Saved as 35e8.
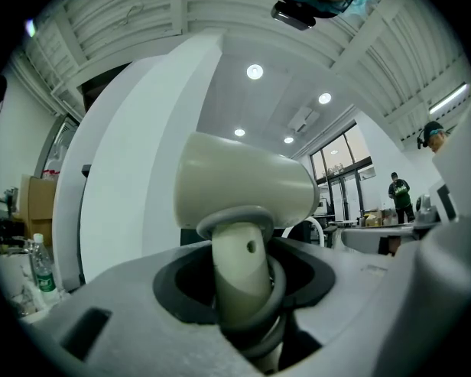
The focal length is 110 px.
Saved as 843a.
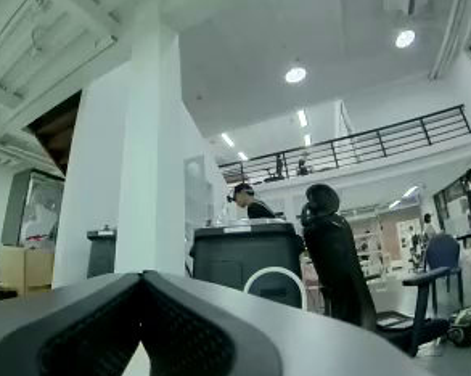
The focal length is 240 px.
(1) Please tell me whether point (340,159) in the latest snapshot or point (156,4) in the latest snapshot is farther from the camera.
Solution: point (340,159) in the latest snapshot
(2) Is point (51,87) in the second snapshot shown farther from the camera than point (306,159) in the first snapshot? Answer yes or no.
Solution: no
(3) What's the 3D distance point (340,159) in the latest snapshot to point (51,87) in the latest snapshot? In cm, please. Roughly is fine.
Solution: 632
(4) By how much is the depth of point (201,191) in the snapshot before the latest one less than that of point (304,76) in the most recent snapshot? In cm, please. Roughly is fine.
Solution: 623
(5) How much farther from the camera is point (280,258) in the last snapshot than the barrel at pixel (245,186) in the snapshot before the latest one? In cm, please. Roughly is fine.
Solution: 119
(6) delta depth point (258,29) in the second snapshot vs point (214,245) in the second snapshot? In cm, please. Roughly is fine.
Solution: 359
